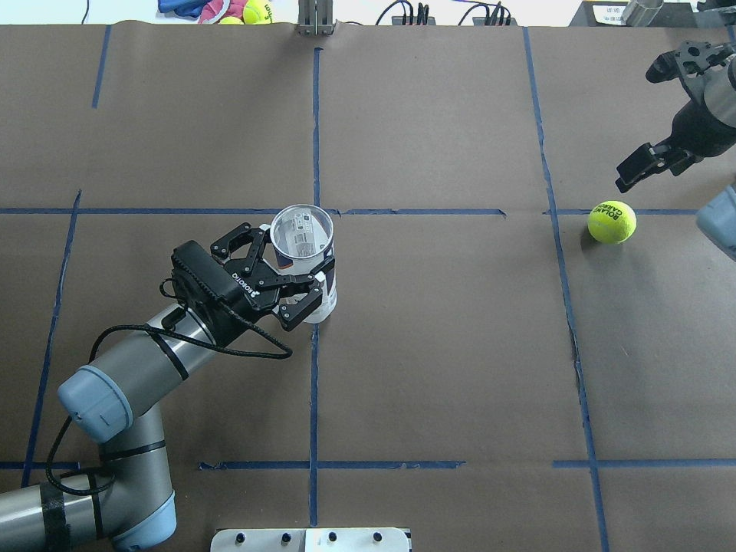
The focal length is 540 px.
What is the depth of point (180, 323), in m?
0.56
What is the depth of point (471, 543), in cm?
72.0
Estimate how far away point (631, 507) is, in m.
0.74
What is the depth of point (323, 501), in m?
0.74
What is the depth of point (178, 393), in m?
0.79
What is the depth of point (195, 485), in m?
0.74
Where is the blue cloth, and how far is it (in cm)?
(185, 9), 117.7 cm
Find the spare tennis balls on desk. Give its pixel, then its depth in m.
(255, 11), 1.113 m
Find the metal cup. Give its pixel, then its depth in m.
(638, 13), 1.081 m
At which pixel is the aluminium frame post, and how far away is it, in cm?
(314, 16), 99.1 cm
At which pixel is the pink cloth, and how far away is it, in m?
(236, 8), 1.154 m
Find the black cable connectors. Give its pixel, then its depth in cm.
(497, 15), 112.2 cm
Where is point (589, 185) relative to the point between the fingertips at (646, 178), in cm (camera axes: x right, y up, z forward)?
-1.8, 1.3, 13.7
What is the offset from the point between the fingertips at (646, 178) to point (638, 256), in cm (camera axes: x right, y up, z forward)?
3.5, -11.2, 8.3
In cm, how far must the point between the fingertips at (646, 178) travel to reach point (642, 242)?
14.4
